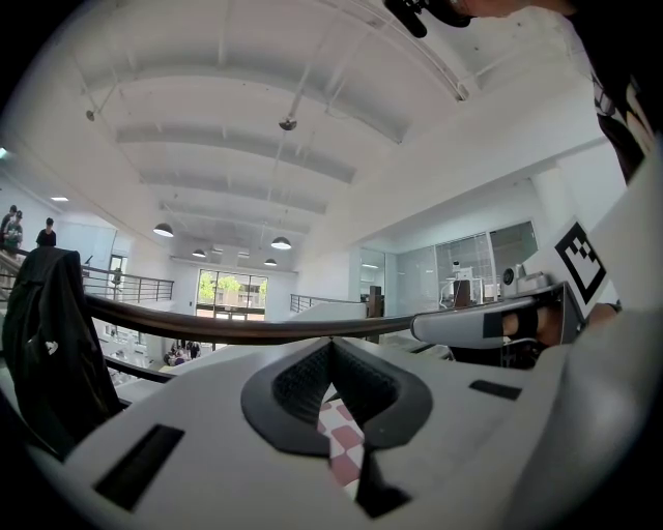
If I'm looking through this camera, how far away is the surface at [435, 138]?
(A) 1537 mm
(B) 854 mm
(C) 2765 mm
A
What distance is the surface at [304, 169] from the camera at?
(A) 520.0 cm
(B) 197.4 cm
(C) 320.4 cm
C
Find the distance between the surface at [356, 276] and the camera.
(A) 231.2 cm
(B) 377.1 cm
B
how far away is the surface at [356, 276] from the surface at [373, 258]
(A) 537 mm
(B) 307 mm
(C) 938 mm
C
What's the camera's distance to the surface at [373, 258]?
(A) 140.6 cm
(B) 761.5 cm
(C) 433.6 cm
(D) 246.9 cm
C
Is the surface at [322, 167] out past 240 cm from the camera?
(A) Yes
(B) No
A
